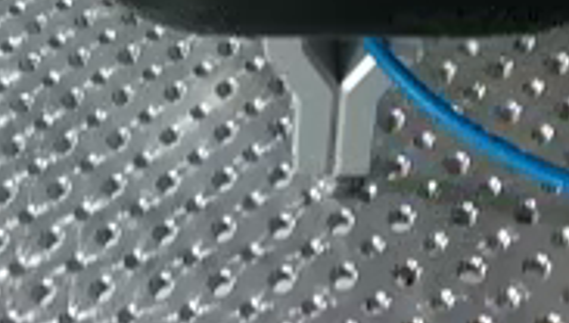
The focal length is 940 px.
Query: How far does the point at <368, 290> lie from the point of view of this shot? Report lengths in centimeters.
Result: 30.4 cm
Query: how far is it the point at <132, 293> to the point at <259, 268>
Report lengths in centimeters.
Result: 4.3 cm
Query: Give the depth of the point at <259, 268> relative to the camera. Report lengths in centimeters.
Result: 31.2 cm
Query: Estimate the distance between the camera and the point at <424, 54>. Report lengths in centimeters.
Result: 35.0 cm
